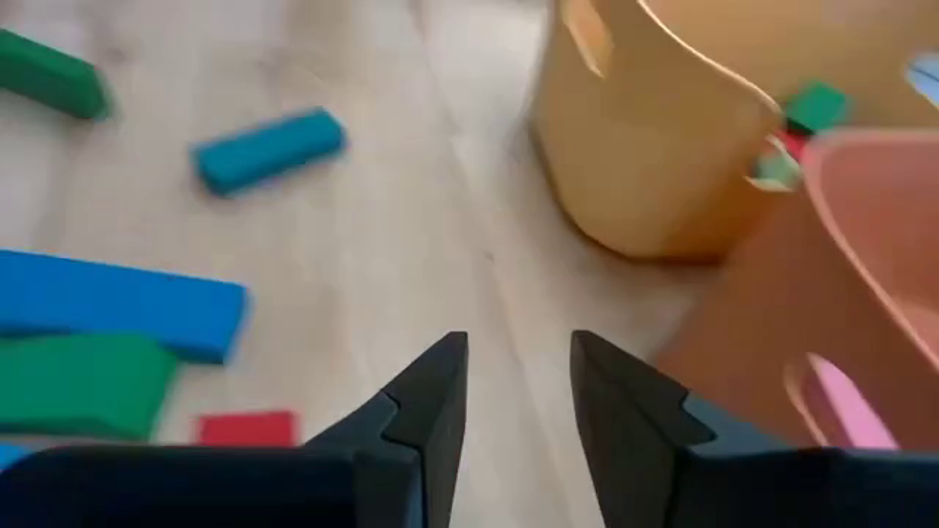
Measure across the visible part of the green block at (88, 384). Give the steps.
Real size ≈ 3.2 cm
Edges: (88, 335), (88, 434)
Apparent size = 434 − 335 = 99 px
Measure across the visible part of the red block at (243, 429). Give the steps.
Real size ≈ 2.8 cm
Edges: (200, 429), (295, 429)
Apparent size = 295 − 200 = 95 px
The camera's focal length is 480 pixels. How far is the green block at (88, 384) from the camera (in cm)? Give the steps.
Depth = focal length × real size / apparent size = 480 × 3.2 / 99 = 15.5 cm
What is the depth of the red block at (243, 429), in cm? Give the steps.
Depth = focal length × real size / apparent size = 480 × 2.8 / 95 = 14.1 cm
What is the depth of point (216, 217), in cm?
21.7
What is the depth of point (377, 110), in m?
0.288
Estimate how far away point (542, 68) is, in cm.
28.3
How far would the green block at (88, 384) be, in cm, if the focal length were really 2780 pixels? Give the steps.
Depth = focal length × real size / apparent size = 2780 × 3.2 / 99 = 89.9 cm
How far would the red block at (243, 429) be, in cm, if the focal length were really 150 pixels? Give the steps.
Depth = focal length × real size / apparent size = 150 × 2.8 / 95 = 4.4 cm
